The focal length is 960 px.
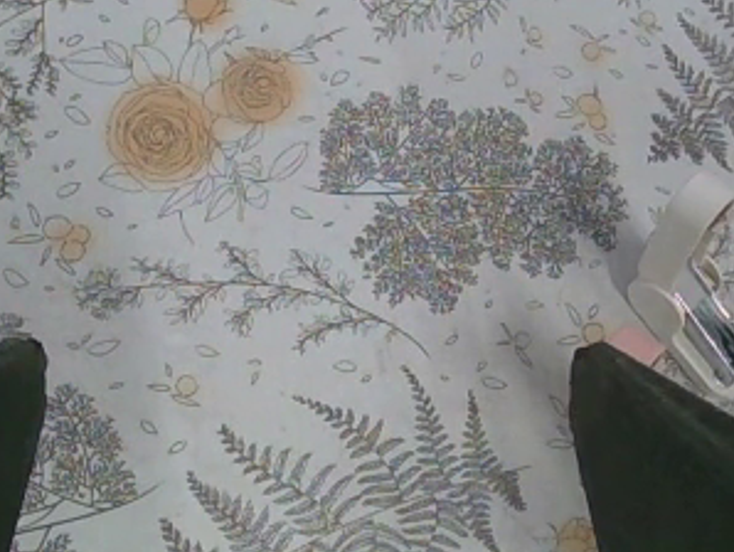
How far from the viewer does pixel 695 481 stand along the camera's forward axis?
0.103 meters

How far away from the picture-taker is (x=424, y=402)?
1.195 ft

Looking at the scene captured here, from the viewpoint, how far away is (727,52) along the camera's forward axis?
42.9 centimetres

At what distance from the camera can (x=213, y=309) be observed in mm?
346

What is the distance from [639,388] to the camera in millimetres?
122

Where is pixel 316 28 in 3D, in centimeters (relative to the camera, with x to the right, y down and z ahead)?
(-2.0, -9.7, 37.3)

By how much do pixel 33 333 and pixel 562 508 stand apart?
0.208 m

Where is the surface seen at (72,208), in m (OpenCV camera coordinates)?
(-0.105, -0.024, 0.336)

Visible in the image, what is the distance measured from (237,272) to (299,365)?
41 mm

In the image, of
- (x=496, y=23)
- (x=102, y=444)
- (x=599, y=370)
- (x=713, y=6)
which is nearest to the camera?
(x=599, y=370)

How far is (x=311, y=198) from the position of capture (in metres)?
0.363

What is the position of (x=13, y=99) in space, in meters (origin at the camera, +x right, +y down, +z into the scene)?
(-0.127, -0.063, 0.335)

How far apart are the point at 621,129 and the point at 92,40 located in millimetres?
219

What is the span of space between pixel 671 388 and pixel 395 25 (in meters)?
0.286

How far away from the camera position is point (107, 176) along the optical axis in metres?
0.341

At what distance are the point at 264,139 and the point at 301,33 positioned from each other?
4.6cm

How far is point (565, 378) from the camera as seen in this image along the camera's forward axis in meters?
0.383

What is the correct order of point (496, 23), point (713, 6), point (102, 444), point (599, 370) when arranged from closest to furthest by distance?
point (599, 370), point (102, 444), point (496, 23), point (713, 6)

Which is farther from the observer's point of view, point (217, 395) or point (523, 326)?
point (523, 326)

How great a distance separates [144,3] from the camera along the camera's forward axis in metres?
0.354

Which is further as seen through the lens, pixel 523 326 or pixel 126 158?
pixel 523 326

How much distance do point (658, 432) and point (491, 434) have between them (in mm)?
261
